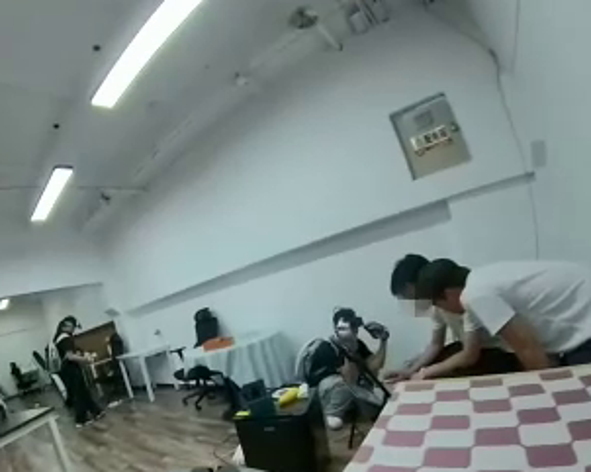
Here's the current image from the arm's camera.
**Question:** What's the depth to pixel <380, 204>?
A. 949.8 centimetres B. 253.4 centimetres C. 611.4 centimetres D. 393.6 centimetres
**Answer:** B

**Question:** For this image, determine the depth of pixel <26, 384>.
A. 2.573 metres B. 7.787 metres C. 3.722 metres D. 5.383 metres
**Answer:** C

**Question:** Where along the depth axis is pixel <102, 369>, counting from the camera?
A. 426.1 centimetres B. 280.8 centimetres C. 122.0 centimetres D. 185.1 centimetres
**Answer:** A

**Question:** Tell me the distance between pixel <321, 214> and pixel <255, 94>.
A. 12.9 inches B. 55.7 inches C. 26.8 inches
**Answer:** B

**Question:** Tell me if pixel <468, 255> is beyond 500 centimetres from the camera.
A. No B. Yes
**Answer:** A

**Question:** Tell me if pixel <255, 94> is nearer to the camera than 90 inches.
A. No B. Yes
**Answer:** A

